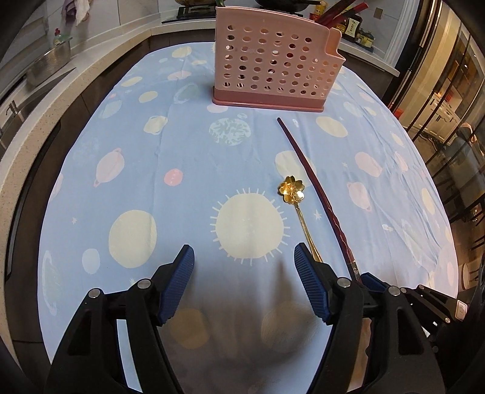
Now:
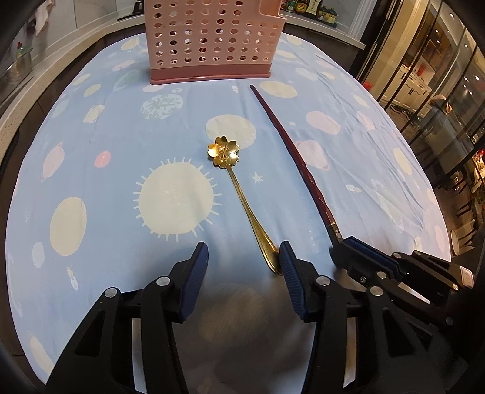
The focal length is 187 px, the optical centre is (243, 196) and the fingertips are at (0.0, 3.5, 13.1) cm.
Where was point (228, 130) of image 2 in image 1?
[294, 168]
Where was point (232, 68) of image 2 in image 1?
[293, 100]
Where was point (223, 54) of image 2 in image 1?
[287, 86]
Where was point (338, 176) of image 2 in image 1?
[377, 216]
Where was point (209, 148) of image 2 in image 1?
[281, 185]
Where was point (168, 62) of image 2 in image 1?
[234, 86]
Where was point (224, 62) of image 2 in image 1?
[286, 94]
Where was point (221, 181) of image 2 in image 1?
[289, 216]
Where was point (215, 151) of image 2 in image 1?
[285, 189]
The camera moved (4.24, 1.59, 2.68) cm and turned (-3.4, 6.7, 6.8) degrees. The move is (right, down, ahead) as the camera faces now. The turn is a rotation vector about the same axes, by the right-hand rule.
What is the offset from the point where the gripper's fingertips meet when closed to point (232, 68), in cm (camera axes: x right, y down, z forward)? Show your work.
Same point in image 1: (293, 100)
Lens distortion: too large to triangulate
Estimated depth ≈ 21.9 cm
Right of the camera ≈ -1.4 cm
Down from the camera ≈ -18.1 cm
Offset = (right, down, depth) − fingertips = (-1.4, -18.1, 21.9) − (0.0, 3.5, 13.1) = (-1.4, -21.6, 8.8) cm
Is that point where the fingertips would close? no
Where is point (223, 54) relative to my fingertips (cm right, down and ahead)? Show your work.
Same point in image 1: (287, 86)
Lens distortion: too large to triangulate
Estimated depth ≈ 19.3 cm
Right of the camera ≈ -2.6 cm
Down from the camera ≈ -18.8 cm
Offset = (right, down, depth) − fingertips = (-2.6, -18.8, 19.3) − (0.0, 3.5, 13.1) = (-2.6, -22.3, 6.2) cm
Is that point where the fingertips would close? no
